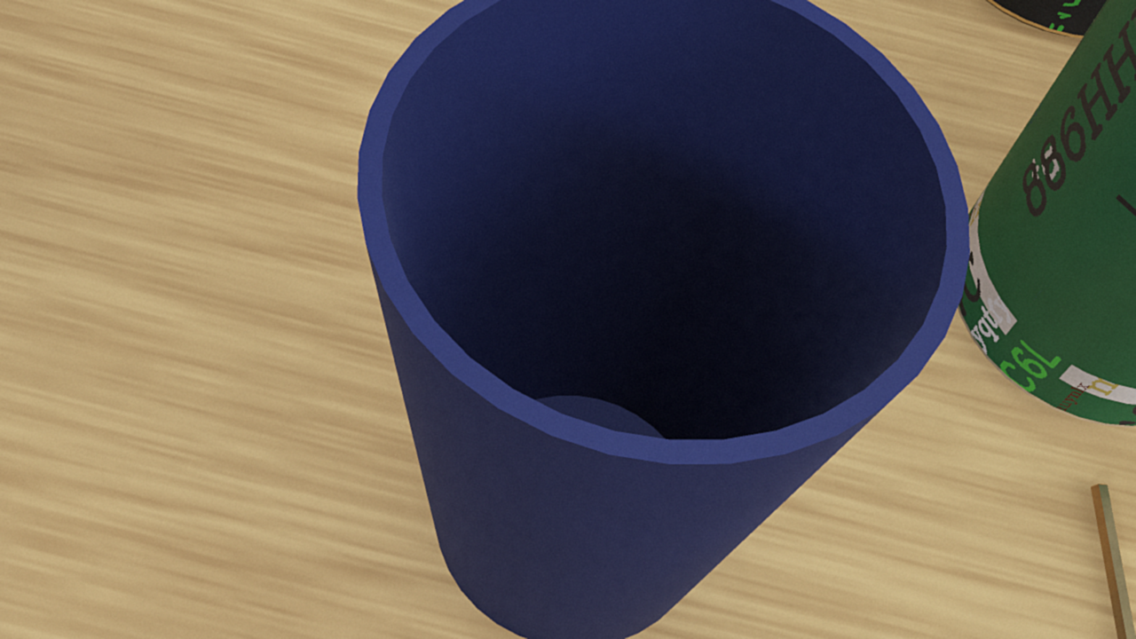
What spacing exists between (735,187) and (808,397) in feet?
0.117

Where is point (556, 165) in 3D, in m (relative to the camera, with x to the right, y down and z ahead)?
(-0.002, -0.025, 0.214)

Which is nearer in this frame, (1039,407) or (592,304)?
(592,304)

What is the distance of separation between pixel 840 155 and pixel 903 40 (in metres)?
0.161

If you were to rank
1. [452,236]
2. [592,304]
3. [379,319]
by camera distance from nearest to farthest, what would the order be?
[452,236], [592,304], [379,319]

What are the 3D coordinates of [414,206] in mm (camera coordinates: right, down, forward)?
(-22, -16, 187)

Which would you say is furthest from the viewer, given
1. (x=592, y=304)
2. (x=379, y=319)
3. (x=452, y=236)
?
(x=379, y=319)

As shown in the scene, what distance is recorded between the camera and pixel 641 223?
228 mm

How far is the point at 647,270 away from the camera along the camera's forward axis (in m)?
0.237

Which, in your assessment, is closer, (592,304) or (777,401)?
(777,401)

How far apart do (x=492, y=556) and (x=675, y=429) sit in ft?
0.222

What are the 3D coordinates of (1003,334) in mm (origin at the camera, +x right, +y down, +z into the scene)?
(92, 3, 279)

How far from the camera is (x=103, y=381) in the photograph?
0.268 metres

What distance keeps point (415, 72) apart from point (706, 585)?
131 mm

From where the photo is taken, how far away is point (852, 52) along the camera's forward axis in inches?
7.14

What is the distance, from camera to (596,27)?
0.191 metres

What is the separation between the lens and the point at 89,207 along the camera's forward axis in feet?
0.944

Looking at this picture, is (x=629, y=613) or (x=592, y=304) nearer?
(x=629, y=613)

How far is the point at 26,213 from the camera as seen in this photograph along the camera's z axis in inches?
11.23

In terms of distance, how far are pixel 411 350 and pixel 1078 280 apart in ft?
0.495

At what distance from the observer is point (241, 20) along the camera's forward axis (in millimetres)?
319

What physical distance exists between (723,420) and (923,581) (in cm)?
5.7

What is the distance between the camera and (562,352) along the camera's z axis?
0.260 metres
